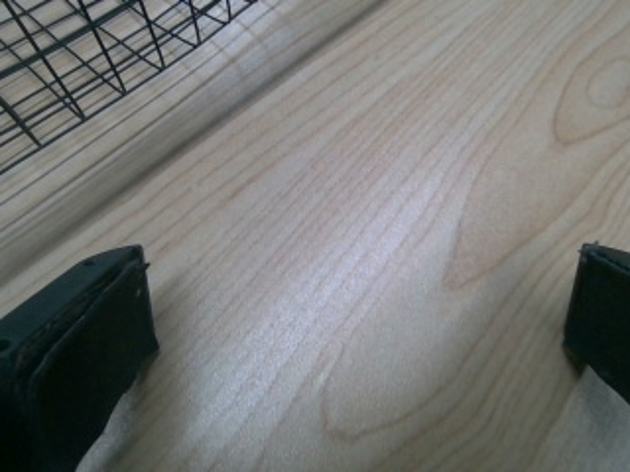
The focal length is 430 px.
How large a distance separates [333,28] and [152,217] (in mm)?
86

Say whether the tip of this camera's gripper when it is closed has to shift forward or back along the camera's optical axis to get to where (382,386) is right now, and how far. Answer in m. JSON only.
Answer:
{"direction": "back", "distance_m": 0.023}

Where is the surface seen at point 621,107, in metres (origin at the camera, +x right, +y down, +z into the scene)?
(0.090, -0.038, 0.126)

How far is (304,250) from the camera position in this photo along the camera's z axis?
10.5 centimetres

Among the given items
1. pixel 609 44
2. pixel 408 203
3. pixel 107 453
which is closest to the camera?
pixel 107 453

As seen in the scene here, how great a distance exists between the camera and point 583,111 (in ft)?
0.41

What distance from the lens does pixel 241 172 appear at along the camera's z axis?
0.12 metres

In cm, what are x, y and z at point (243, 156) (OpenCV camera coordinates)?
(-2.0, -2.2, 11.8)

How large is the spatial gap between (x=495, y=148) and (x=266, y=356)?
0.08 meters

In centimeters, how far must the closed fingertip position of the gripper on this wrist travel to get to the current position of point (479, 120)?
5.7

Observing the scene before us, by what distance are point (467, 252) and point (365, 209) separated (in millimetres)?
27

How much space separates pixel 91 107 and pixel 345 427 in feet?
0.37

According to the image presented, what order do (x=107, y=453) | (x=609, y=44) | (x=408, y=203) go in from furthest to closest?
1. (x=609, y=44)
2. (x=408, y=203)
3. (x=107, y=453)

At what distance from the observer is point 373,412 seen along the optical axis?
0.289 ft

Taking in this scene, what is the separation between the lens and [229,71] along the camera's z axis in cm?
13.3

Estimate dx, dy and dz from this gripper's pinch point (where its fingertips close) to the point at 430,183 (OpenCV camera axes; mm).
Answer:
(21, -21, 0)

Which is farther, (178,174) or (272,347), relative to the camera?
(178,174)

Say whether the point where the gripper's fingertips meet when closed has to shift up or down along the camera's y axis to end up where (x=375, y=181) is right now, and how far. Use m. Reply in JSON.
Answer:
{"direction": "up", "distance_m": 0.022}

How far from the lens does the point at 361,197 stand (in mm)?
112

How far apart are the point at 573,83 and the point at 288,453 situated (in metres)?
0.13

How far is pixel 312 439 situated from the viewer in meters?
0.09

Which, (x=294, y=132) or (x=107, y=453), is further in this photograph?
(x=294, y=132)

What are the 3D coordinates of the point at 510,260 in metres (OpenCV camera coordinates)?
(0.047, 0.006, 0.103)

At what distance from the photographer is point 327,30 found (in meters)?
0.14

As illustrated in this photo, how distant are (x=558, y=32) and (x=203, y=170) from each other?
0.12 meters

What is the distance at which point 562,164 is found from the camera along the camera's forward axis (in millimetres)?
116

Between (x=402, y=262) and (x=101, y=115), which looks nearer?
(x=402, y=262)
